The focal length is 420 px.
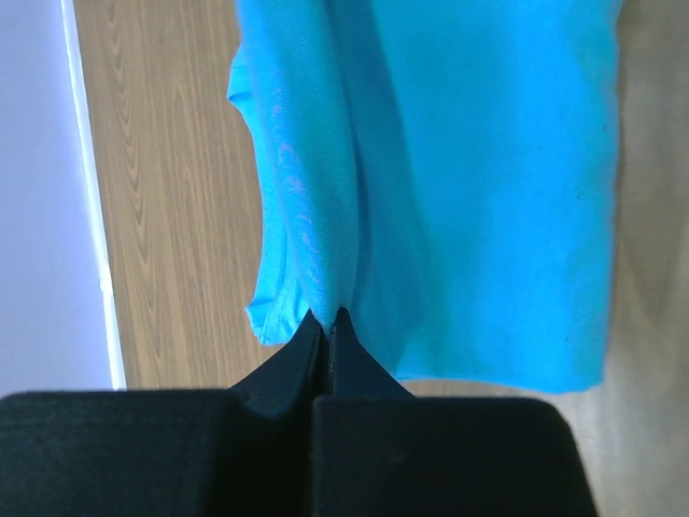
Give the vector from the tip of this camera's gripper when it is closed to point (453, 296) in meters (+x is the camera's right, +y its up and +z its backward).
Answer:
(0.057, 0.003, -0.050)

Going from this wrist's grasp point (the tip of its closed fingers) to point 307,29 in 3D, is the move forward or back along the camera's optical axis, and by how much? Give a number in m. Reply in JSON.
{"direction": "back", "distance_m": 0.020}

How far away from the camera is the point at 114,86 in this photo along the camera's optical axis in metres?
0.38

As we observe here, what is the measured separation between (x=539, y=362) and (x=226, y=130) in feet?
0.85

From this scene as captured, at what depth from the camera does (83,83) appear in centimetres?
40.8

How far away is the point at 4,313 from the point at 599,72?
0.48 m

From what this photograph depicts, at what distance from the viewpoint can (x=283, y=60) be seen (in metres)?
0.12

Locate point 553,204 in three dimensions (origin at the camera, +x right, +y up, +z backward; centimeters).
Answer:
(9.1, 2.6, -18.4)

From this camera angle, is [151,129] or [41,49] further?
[41,49]

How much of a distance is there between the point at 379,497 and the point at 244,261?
303 mm

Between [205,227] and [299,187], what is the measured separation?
0.24 metres

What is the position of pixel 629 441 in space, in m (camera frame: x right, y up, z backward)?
(0.136, -0.085, -0.201)

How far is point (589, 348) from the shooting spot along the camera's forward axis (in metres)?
0.19

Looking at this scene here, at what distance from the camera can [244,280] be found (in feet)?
1.06

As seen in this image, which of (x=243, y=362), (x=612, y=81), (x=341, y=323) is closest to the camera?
(x=341, y=323)

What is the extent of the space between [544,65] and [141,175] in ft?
1.10

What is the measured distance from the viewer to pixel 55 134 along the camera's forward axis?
415 mm

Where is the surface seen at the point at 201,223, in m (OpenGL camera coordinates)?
(-0.118, 0.033, -0.342)

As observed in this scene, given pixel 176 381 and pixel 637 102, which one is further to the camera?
pixel 176 381

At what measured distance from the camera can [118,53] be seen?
371mm

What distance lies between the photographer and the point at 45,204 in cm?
40.8

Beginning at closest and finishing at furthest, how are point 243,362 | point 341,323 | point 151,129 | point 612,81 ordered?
1. point 341,323
2. point 612,81
3. point 243,362
4. point 151,129

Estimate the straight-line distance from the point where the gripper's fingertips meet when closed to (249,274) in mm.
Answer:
185

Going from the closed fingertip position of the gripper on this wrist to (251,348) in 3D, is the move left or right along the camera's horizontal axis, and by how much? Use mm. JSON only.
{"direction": "left", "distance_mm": 69}

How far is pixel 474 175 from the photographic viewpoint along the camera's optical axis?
0.611 feet

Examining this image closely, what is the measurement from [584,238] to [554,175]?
0.101ft

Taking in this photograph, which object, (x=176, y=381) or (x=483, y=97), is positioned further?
(x=176, y=381)
